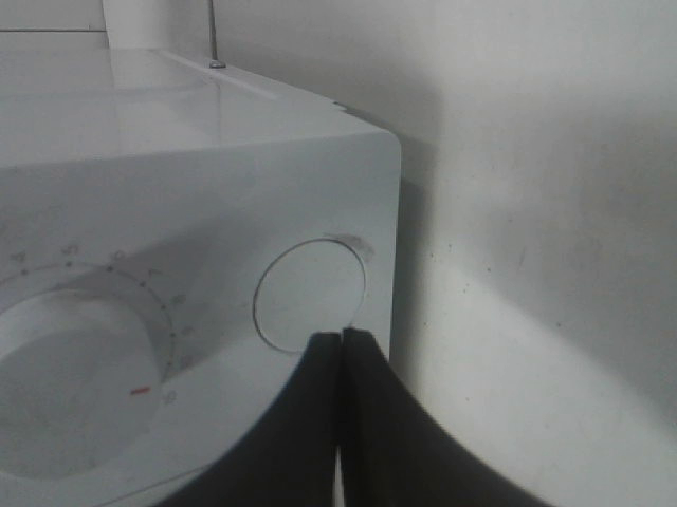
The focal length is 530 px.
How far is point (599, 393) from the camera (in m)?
0.12
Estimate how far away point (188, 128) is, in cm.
14.5
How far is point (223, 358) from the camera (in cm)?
14.7
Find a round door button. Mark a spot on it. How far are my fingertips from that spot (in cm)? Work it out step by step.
Where the fingertips would meet: pixel (338, 369), depth ≈ 12.0 cm
Round door button: pixel (309, 295), depth ≈ 15.3 cm
Forward = object depth - fingertip depth = 15.3 - 12.0 = 3.3 cm
Right of the fingertips ≈ -0.9 cm
Down from the fingertips ≈ -1.3 cm
Distance = sqrt(forward^2 + right^2 + down^2) = sqrt(3.3^2 + (-0.9)^2 + (-1.3)^2) = 3.7 cm
